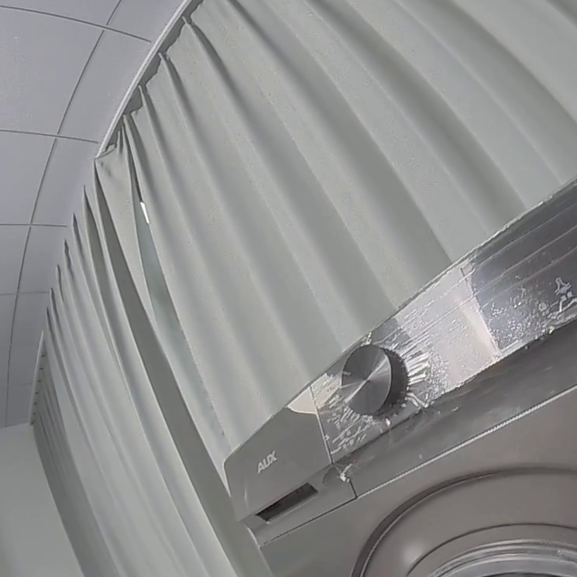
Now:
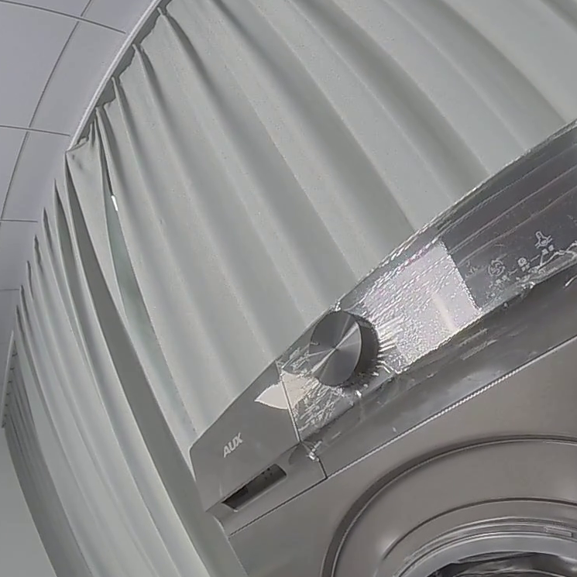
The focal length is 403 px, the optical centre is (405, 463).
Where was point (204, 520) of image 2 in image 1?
[236, 531]
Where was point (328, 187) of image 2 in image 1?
[355, 201]
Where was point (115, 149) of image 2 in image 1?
[144, 158]
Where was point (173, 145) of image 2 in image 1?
[201, 155]
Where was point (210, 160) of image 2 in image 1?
[238, 171]
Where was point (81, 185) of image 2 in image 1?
[111, 193]
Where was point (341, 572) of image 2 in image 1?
out of view
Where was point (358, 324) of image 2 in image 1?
[388, 357]
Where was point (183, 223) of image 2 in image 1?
[212, 233]
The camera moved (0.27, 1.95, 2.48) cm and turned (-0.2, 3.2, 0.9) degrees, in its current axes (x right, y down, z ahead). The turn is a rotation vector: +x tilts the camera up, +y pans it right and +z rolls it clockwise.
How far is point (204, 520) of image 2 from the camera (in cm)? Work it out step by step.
Match in image 1: (236, 531)
Lens distortion: too large to triangulate
Depth ≈ 136.4 cm
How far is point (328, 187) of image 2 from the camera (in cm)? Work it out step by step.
Match in image 1: (355, 201)
Lens distortion: too large to triangulate
Depth ≈ 84.9 cm
